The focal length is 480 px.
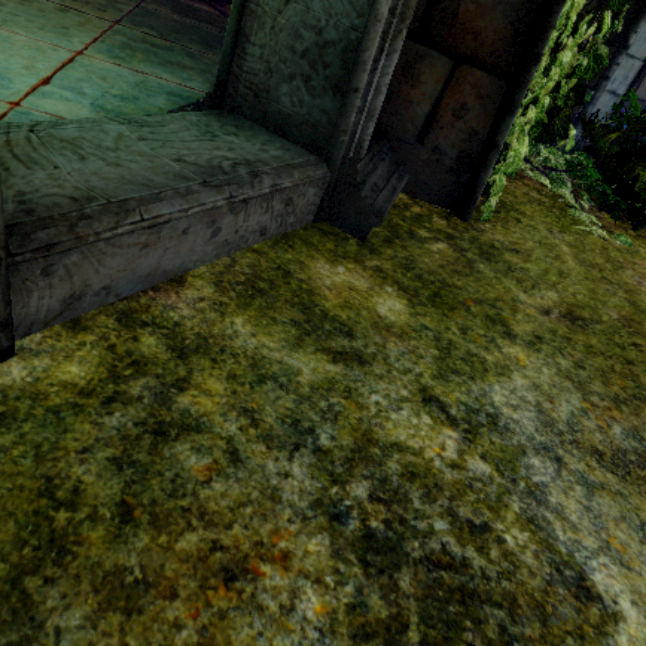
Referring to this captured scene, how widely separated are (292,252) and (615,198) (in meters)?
2.95

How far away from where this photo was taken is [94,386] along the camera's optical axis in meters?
1.31

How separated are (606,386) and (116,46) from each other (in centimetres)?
388

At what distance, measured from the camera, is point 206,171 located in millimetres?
1816

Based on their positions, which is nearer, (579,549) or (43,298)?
(43,298)

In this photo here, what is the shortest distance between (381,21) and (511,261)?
5.19ft

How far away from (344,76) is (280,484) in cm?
178

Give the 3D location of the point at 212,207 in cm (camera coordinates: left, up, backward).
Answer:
(41, 43, -171)

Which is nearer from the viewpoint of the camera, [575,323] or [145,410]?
[145,410]

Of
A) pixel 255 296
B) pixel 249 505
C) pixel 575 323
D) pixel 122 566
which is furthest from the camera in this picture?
pixel 575 323

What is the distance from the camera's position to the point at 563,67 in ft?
8.97

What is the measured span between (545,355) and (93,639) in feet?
6.72

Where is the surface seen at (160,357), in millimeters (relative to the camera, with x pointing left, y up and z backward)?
(512, -106, -1471)

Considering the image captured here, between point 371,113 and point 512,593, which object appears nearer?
point 512,593

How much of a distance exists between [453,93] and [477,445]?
217cm

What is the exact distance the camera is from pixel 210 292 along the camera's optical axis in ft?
5.89

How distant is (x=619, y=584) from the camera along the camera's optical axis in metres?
1.42

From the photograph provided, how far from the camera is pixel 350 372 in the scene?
174 centimetres

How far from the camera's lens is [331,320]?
1.93 m

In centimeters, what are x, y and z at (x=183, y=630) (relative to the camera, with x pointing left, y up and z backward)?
(28, -62, -98)

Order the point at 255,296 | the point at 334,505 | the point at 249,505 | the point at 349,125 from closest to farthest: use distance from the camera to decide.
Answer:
the point at 249,505 < the point at 334,505 < the point at 255,296 < the point at 349,125

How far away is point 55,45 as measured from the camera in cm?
302

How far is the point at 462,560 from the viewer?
4.31ft
